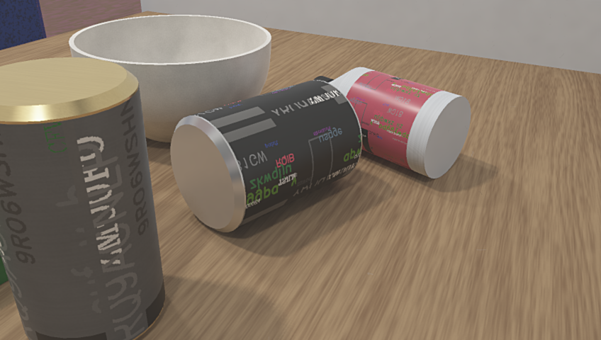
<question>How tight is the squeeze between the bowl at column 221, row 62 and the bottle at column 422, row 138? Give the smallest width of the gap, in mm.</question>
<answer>37</answer>
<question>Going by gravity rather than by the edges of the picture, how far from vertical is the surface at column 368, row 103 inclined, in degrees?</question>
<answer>35</answer>
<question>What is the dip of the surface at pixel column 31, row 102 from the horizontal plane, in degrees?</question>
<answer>1</answer>
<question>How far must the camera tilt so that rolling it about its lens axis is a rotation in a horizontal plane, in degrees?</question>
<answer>61</answer>
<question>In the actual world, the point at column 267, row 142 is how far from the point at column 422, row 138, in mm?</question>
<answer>122</answer>
